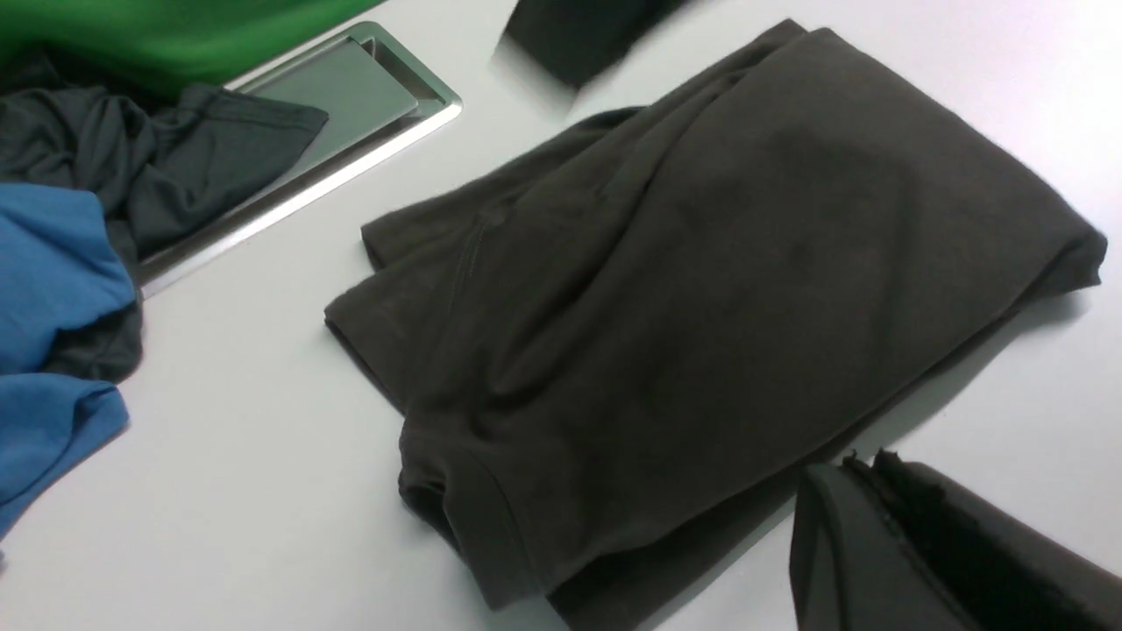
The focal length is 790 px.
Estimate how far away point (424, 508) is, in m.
0.361
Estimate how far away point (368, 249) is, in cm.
44.3
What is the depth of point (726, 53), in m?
0.514
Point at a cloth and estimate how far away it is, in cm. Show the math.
Position in the image: (644, 314)
Endpoints: (404, 497), (935, 102)
Size in pixels = √((935 - 404)² + (497 - 102)²) = 662 px
Actual size ≈ 34.1 cm
Depth = focal length × actual size / size in pixels = 790 × 34.1 / 662 = 40.7 cm
